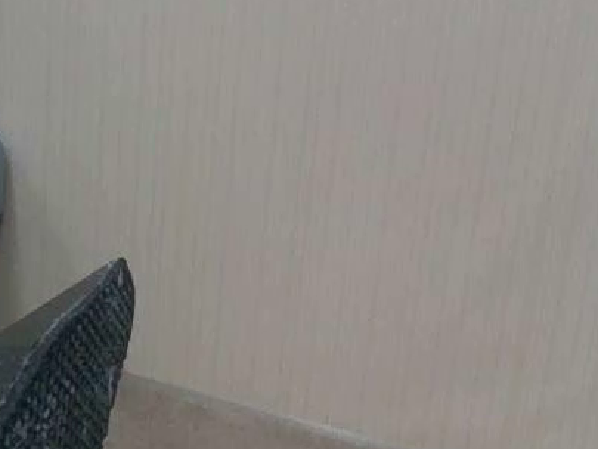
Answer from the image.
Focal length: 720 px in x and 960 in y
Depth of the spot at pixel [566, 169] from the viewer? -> I'd say 39.1 inches.
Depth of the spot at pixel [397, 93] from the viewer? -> I'd say 40.8 inches.
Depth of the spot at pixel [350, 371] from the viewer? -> I'd say 44.1 inches.
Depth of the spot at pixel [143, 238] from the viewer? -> I'd say 46.0 inches.
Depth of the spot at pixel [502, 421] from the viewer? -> I'd say 42.3 inches.
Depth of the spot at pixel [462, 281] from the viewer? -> I'd say 41.5 inches.
